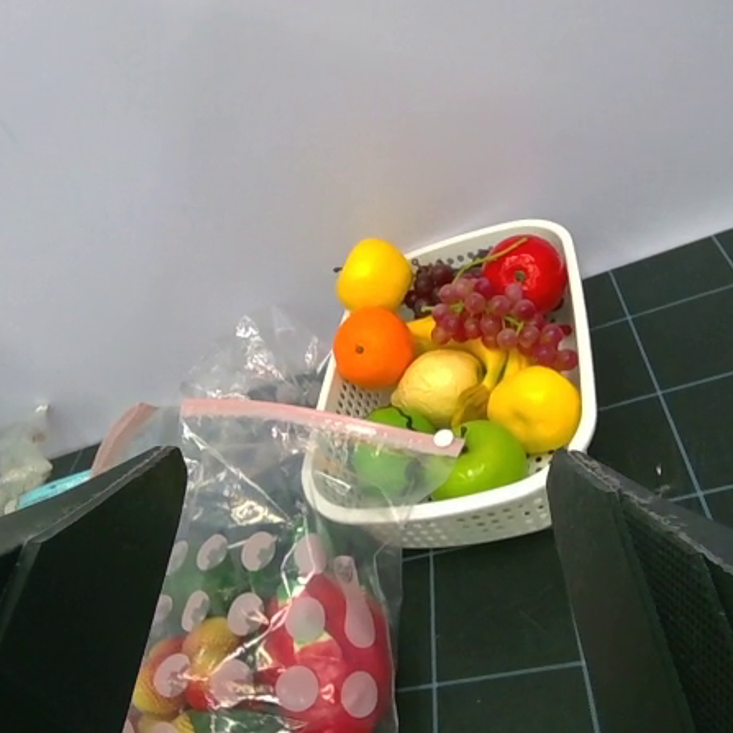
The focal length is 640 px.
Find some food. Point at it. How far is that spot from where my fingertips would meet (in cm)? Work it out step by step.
Where the fingertips would meet: at (362, 470), depth: about 14.9 cm
Food: at (374, 351), depth: about 57.6 cm
Forward = object depth - fingertip depth = 57.6 - 14.9 = 42.7 cm
Right of the fingertips: about 0.3 cm
Down from the fingertips: about -5.5 cm
Distance = sqrt(forward^2 + right^2 + down^2) = sqrt(42.7^2 + 0.3^2 + (-5.5)^2) = 43.1 cm
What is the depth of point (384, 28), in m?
0.561
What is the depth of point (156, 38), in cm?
57.3
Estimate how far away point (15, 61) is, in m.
0.591
